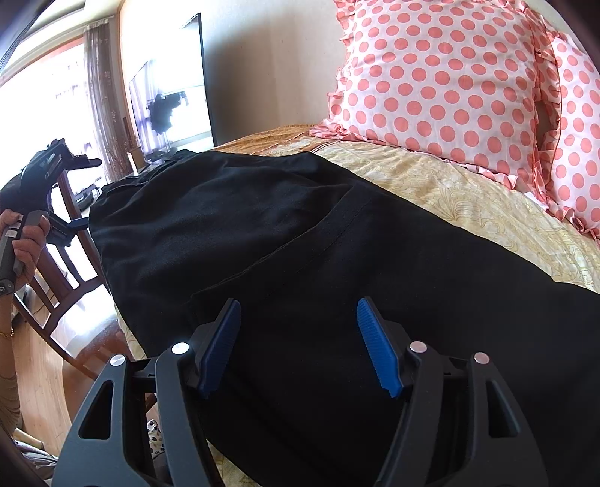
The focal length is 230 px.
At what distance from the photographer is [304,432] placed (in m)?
0.074

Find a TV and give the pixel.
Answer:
(173, 109)

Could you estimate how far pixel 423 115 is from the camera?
311 millimetres

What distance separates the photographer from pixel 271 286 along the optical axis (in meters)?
0.135

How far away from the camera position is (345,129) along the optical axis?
0.458m

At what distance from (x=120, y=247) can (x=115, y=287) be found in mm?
50

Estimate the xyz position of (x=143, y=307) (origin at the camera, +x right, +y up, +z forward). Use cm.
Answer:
(-9.8, -4.0, 11.8)

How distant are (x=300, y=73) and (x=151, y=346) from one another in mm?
725

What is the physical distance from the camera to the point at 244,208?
19.9 centimetres

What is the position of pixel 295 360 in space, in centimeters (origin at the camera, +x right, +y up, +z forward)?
(-0.2, -5.7, 10.3)

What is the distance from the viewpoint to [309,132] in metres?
0.476

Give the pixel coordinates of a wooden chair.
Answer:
(56, 275)

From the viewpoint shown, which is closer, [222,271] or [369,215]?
[222,271]

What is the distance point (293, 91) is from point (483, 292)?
2.347 feet

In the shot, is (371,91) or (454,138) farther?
(371,91)

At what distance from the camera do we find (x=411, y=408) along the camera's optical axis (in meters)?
0.044

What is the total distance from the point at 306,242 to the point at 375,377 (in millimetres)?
97

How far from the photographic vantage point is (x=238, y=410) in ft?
0.269

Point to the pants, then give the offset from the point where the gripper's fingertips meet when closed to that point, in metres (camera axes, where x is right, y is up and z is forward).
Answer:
(300,240), offset (0.000, 0.039, 0.030)

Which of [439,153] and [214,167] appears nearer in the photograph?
[214,167]
